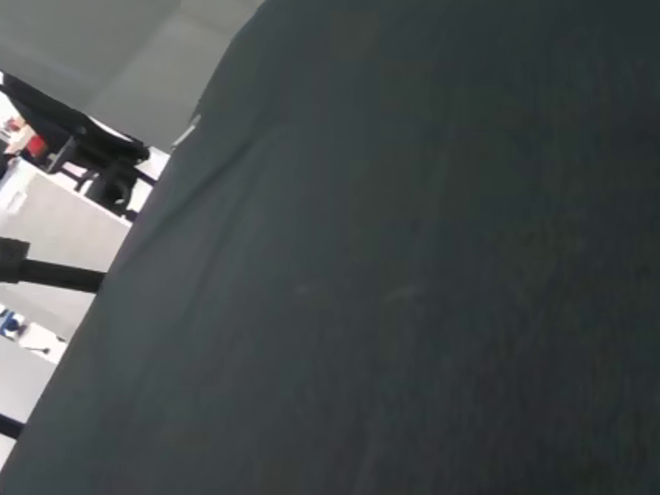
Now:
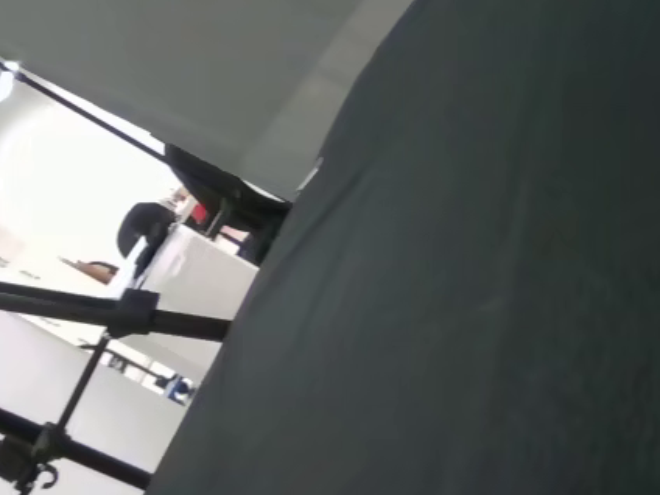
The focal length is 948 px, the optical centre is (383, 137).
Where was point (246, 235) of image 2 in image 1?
[85, 172]
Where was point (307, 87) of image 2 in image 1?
[168, 30]
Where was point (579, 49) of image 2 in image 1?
[483, 64]
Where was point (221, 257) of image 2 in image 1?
[67, 197]
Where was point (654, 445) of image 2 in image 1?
[562, 430]
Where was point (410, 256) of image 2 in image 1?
[315, 236]
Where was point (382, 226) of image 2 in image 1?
[281, 201]
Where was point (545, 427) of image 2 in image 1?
[464, 407]
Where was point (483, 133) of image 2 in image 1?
[387, 127]
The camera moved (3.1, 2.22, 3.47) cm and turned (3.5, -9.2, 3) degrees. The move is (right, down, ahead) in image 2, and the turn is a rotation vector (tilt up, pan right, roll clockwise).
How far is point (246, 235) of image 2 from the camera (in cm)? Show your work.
Same point in image 1: (85, 172)
Lens distortion: small
With the camera's turn undone = (85, 172) rotated by (-3.5, 9.2, -3) degrees = (248, 239)
Disparity in y = 239 − 235 = 4 px, too small to triangulate
Estimated depth ≈ 406.6 cm
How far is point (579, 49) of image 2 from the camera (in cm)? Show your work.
Same point in image 1: (483, 64)
Lens distortion: small
With the camera's turn undone = (483, 64) rotated by (-3.5, 9.2, -3) degrees = (638, 111)
Disparity in y = 111 − 49 = 62 px
Pixels from centre = 111 − 137 = -26 px
Depth = (focal length × move down − pixels from centre × move ahead) / disparity = (948 × 2.22 − (-26) × 3.47) / 62 = (2104.56 − (-90.22)) / 62 = 2194.78 / 62 = 35.4 cm
